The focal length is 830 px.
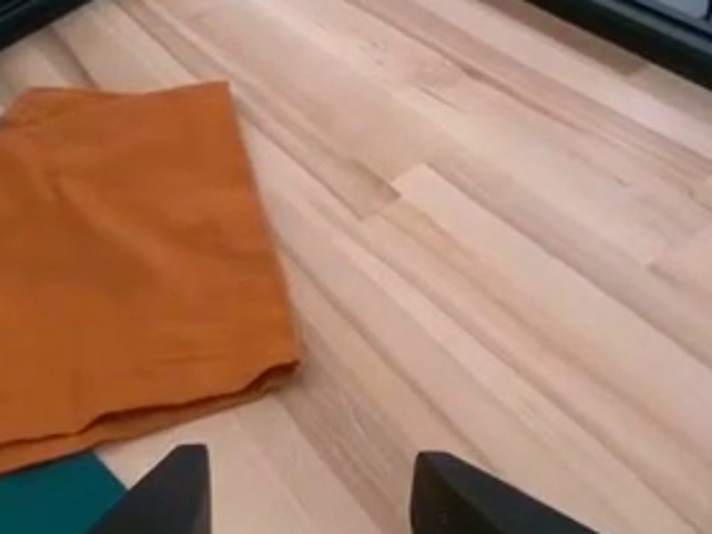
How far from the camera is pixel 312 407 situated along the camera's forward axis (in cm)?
36.4

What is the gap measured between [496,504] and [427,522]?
0.014m

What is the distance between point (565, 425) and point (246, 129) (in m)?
0.262

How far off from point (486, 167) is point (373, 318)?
0.111 meters

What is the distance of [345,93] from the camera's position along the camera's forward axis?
51.2 centimetres

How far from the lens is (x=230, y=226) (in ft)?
1.448

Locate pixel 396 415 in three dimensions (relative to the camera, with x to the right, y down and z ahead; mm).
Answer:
(16, 63, 356)

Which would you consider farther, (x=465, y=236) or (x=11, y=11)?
(x=11, y=11)

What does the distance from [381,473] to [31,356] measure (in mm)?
182

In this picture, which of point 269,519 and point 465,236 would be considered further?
point 465,236

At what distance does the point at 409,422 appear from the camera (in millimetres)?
354

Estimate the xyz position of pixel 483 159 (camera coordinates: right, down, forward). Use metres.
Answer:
(0.064, -0.055, 0.456)

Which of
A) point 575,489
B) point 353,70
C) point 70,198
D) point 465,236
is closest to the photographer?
point 575,489

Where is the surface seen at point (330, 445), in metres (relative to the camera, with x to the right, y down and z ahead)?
(-0.011, 0.076, 0.350)

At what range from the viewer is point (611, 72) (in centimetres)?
48.8

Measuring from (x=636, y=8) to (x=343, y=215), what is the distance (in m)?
0.205

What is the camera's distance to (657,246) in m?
0.402

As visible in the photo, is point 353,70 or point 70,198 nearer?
point 70,198

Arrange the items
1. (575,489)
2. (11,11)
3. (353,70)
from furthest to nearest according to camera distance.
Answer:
1. (11,11)
2. (353,70)
3. (575,489)

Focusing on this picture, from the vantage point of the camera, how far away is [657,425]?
1.119 ft

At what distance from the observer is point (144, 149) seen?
480 mm

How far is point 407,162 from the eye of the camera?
1.520ft

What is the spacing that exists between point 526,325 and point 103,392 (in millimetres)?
194
